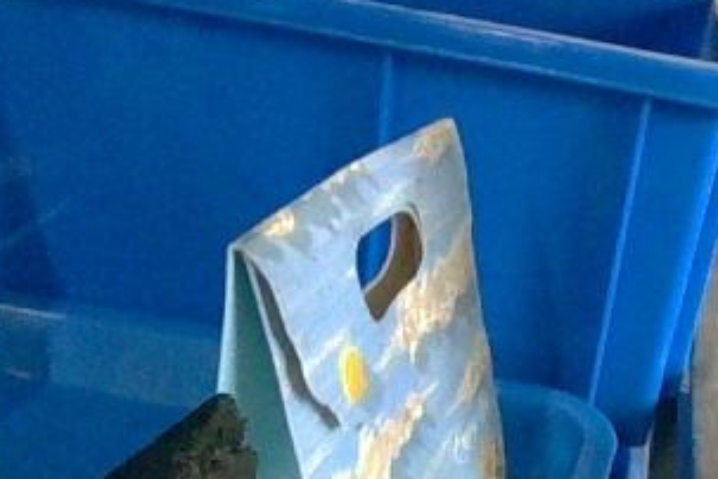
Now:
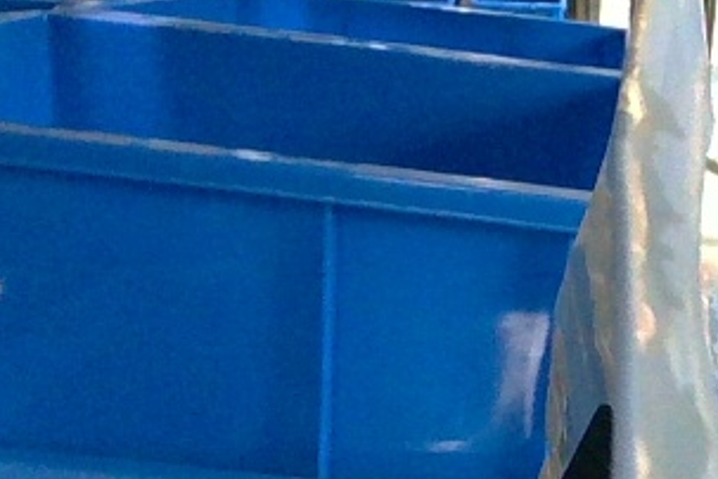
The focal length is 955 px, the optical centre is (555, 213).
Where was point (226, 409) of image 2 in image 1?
hidden
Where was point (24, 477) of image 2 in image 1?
[62, 325]
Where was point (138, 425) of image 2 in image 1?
[180, 281]
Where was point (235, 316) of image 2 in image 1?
[286, 169]
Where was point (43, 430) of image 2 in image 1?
[85, 280]
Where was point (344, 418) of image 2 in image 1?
hidden
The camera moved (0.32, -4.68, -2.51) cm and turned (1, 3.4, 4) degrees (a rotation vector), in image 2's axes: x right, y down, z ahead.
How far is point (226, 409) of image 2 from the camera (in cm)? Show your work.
Match in image 1: hidden, so can't triangulate
Estimated depth ≈ 41.7 cm
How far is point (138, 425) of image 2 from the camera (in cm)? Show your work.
Match in image 1: (180, 281)
Lens distortion: small
Corrected for the turn = (180, 281) rotated by (-1, -3.4, -4) degrees = (119, 328)
Shift in y = 328 − 425 = -97 px
Pixels from centre = 328 − 213 = 115 px
Depth = (focal length × move down − pixels from centre × move ahead) ÷ shift = (955 × (-4.68) − 115 × (-2.51)) ÷ (-97) = (-4469.4 − (-288.65)) ÷ (-97) = -4180.75 ÷ (-97) = 43.1 cm
